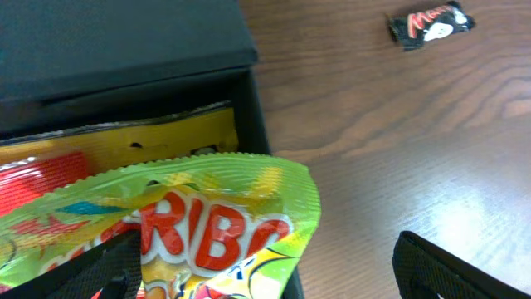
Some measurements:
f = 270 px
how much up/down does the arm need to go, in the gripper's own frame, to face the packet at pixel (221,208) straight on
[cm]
Up 0.9 centimetres.
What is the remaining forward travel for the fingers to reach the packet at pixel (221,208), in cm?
0.9 centimetres.
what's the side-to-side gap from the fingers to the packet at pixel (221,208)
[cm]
Left 1.6 centimetres.
